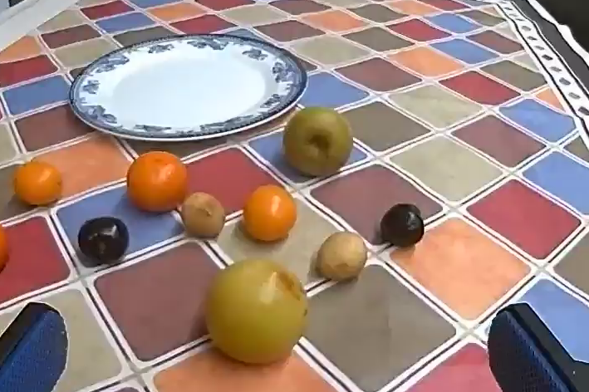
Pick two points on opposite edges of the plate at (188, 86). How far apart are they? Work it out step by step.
Real span: about 21.6 cm
Edges: (70, 104), (305, 72)
Span in the image = sqrt((305 - 70)^2 + (104 - 72)^2) = 237 px
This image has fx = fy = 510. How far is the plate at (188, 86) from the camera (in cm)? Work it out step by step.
Distance = focal length * real span / span in the image = 510 * 21.6 / 237 = 46.5 cm
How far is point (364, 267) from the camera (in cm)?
27.5
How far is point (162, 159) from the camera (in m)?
0.320
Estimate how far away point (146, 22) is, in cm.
63.9
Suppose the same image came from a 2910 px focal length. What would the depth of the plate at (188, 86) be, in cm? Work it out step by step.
Distance = focal length * real span / span in the image = 2910 * 21.6 / 237 = 265.2 cm
